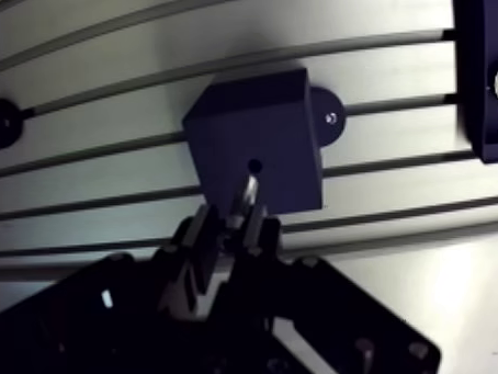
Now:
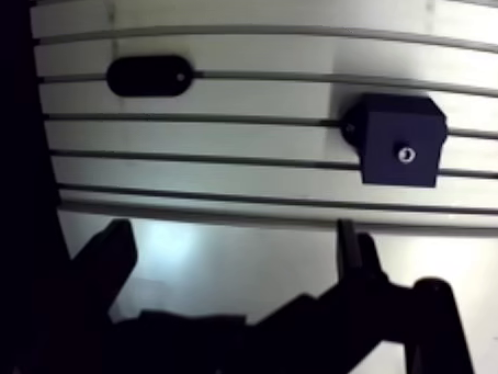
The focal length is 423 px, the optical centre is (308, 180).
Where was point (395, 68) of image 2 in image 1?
[248, 39]
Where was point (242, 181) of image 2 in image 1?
[114, 225]
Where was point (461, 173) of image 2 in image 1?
[388, 165]
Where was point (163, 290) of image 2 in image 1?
hidden
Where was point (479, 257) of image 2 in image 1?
[447, 268]
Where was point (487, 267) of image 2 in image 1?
[461, 277]
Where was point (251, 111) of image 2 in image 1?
[90, 142]
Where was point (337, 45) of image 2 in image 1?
[157, 31]
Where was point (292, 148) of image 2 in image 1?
[150, 177]
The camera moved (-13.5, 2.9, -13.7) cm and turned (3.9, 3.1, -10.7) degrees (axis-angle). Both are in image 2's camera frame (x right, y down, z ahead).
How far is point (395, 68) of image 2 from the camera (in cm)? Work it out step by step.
In image 1: (248, 39)
Lens distortion: too large to triangulate
Estimated depth: about 42.7 cm
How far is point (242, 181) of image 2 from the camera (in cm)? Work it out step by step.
In image 1: (114, 225)
Lens distortion: too large to triangulate
Estimated depth: about 49.3 cm
